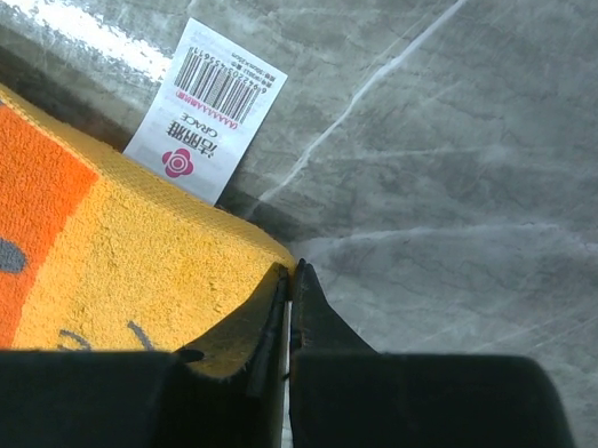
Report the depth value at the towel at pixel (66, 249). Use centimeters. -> 15.6 centimeters
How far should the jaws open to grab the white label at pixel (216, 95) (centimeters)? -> 3.0 centimeters
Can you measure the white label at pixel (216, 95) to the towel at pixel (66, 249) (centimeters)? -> 7.9 centimeters
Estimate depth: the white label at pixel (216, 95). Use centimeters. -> 13.0 centimeters
